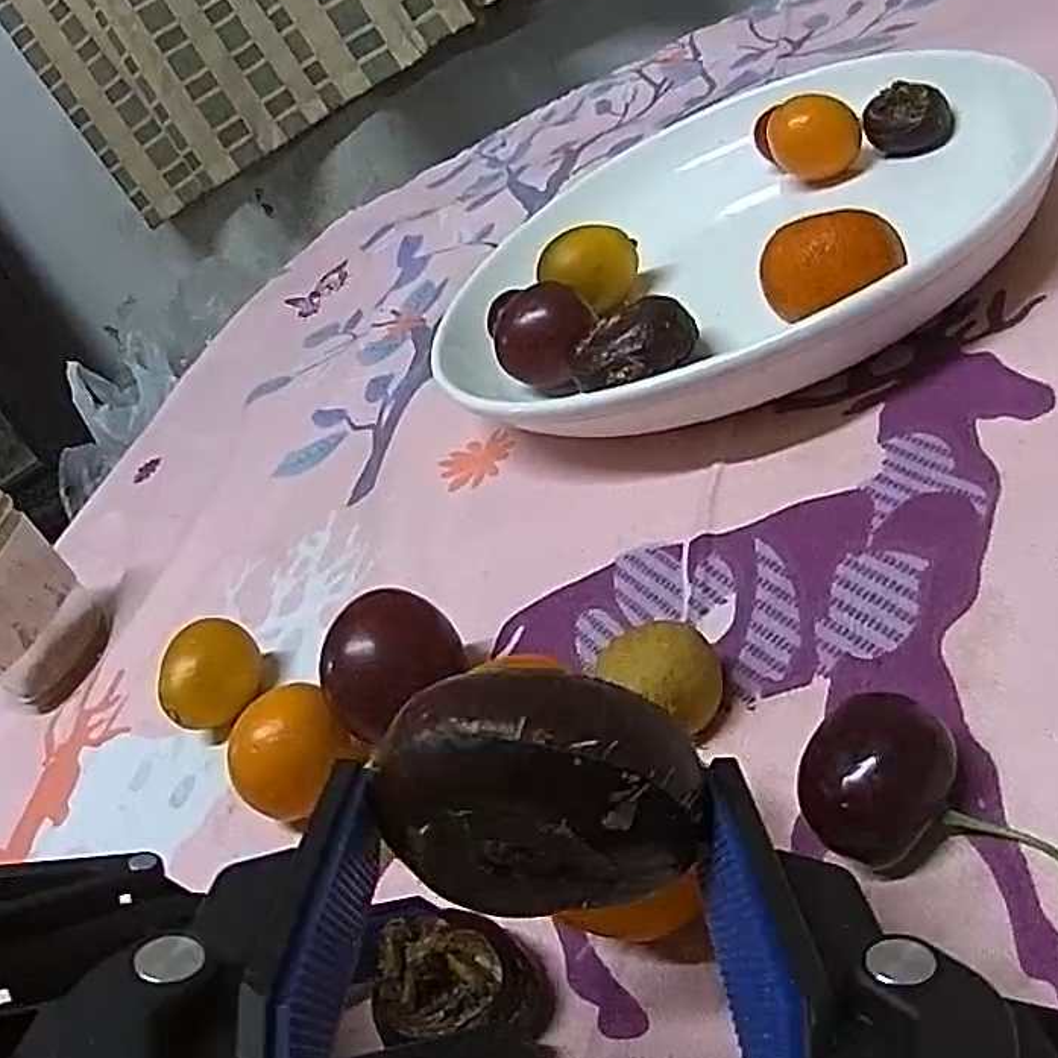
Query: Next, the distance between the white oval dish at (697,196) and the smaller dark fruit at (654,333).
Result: 16.2cm
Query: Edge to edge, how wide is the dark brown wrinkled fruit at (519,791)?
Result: 4.1cm
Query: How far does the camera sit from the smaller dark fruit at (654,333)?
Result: 28.1cm
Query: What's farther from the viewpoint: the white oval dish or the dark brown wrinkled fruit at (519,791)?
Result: The white oval dish
